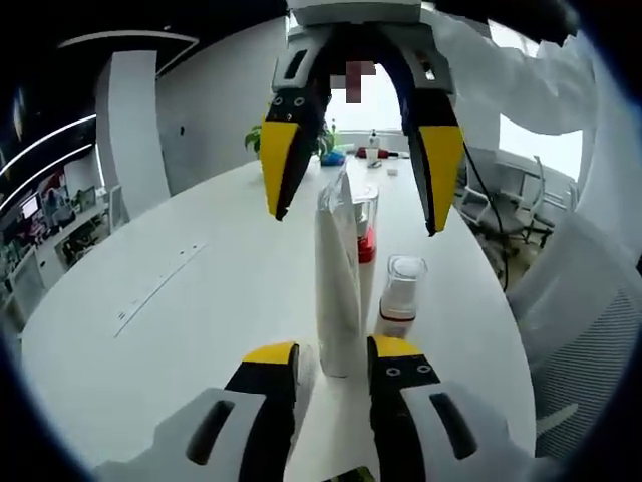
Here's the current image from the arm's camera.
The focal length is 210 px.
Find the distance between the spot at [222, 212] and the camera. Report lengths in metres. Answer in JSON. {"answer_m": 0.579}
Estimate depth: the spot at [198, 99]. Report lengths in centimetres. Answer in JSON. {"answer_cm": 214.9}
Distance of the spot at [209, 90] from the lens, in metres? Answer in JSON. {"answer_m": 2.069}
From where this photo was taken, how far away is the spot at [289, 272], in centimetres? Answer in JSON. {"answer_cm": 32.9}
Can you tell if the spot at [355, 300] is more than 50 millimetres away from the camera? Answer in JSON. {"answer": true}
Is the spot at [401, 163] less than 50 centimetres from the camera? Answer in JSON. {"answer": false}
